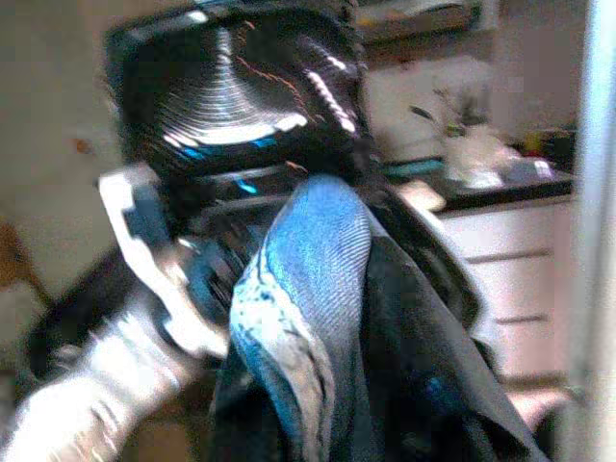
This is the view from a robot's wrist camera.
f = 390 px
Query: how far behind the point at (308, 313), depth-wise, is the point at (336, 153), in millimeters? Number only.
Result: 663
